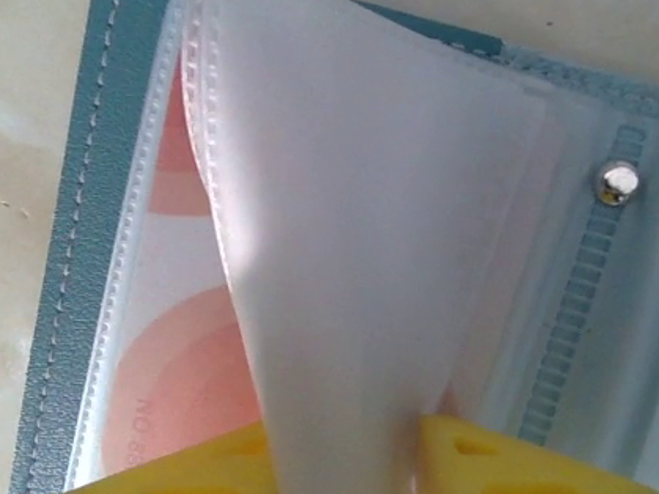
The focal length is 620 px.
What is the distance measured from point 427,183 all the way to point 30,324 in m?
0.070

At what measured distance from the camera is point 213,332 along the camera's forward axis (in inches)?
3.80

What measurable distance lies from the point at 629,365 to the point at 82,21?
0.324 ft

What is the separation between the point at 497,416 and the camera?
9.5 cm

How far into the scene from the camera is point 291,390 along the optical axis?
0.083 metres

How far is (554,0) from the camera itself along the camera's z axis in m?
0.088

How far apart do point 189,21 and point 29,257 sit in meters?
0.049

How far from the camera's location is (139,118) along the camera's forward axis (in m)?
0.092

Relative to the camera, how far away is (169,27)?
90mm

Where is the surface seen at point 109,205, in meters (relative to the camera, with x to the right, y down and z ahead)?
(-0.033, -0.006, 0.096)

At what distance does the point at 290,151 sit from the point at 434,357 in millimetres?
37

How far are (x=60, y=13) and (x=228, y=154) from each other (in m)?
0.039

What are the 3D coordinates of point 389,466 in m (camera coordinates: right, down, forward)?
(0.009, 0.031, 0.088)

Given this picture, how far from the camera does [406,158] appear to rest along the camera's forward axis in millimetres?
87

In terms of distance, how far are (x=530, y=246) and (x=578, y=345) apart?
0.055 feet

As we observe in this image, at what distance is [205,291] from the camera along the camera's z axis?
96 mm

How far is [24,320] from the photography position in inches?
4.18

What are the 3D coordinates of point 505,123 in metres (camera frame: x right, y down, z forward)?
(0.025, -0.018, 0.087)
